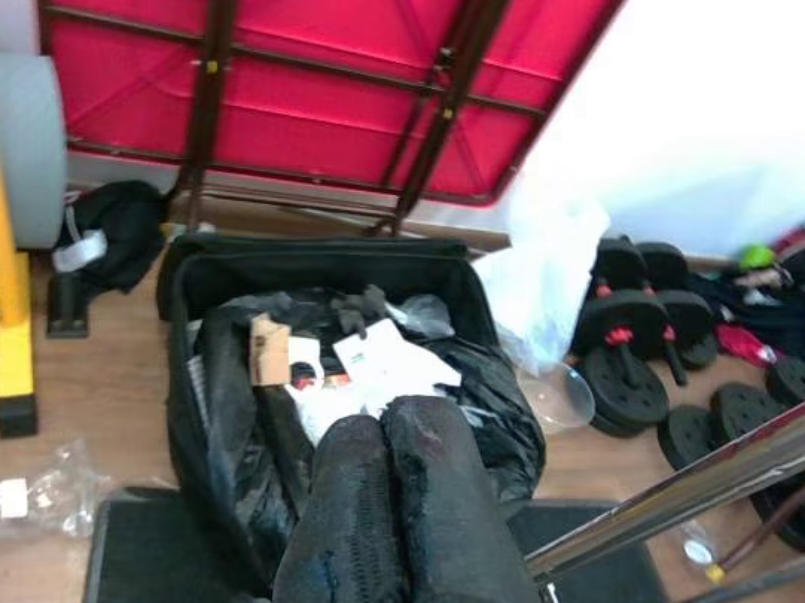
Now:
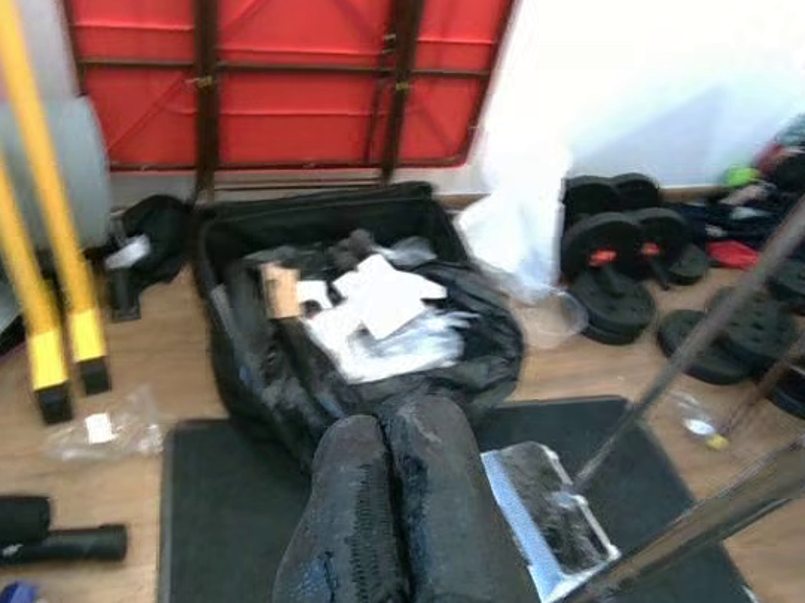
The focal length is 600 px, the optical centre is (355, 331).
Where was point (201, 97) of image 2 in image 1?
[203, 81]
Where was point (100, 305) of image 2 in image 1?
[35, 315]
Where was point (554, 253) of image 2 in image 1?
[572, 327]
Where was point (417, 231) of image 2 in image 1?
[435, 290]
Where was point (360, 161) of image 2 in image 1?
[378, 185]
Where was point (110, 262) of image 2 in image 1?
[56, 258]
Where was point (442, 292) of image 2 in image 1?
[457, 379]
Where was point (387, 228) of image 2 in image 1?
[403, 284]
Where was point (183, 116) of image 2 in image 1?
[175, 99]
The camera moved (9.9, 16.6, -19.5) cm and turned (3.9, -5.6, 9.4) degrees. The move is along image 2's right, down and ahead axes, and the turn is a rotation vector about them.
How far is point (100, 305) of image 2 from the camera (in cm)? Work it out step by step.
Same point in image 1: (35, 315)
Lens distortion: small
With the camera's turn undone = (35, 315) rotated by (-3.9, 5.6, -9.4) degrees = (111, 401)
Shift in y = 401 − 305 = 96 px
Pixels from centre = 401 − 331 = 70 px
Depth = (focal length × move down − pixels from centre × move ahead) / shift = (600 × 16.6 − 70 × (-19.5)) / 96 = (9960 − (-1365)) / 96 = 11325 / 96 = 118.0 cm
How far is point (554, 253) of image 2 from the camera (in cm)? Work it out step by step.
Same point in image 1: (572, 327)
Lens distortion: small
With the camera's turn undone = (572, 327) rotated by (-3.9, 5.6, -9.4) degrees = (640, 327)
Shift in x = 640 − 554 = 86 px
Pixels from centre = 640 − 355 = 285 px
Depth = (focal length × move right − pixels from centre × move ahead) / shift = (600 × 9.9 − 285 × (-19.5)) / 86 = (5940 − (-5557.5)) / 86 = 11497.5 / 86 = 133.7 cm
